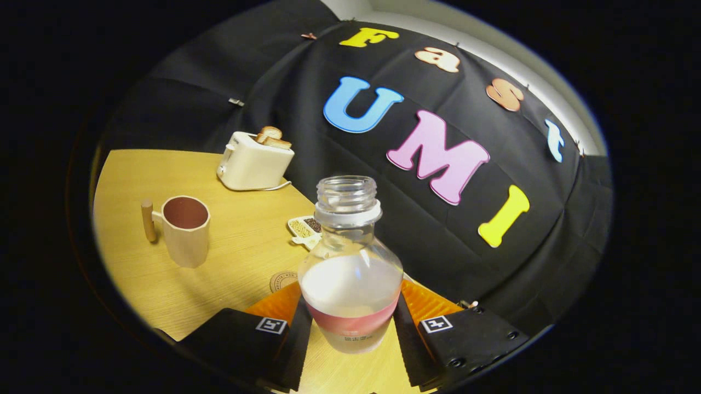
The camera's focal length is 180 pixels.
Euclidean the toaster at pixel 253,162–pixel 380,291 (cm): 48.3
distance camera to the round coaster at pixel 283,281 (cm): 27.1
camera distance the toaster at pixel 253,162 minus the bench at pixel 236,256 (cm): 16.8
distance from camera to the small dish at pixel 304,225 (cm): 47.1
